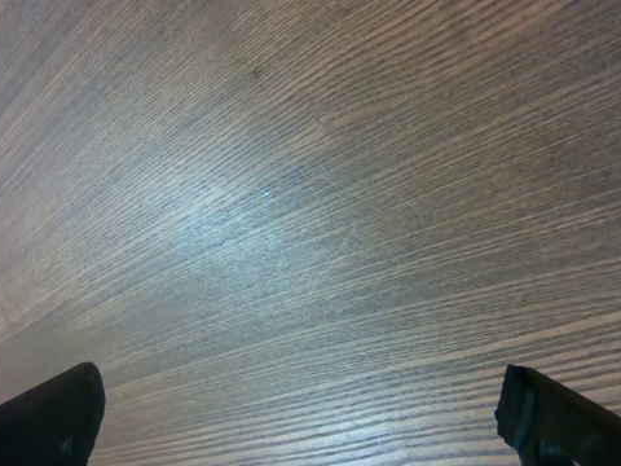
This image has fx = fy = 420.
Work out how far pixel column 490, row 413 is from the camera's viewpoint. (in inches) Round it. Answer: 8
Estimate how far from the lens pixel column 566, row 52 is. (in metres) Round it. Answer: 0.16
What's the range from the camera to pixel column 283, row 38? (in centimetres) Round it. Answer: 21
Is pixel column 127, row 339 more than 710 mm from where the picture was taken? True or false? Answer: false
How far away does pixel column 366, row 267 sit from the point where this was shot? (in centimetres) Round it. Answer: 22
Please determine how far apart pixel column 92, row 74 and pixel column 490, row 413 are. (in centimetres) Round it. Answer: 31
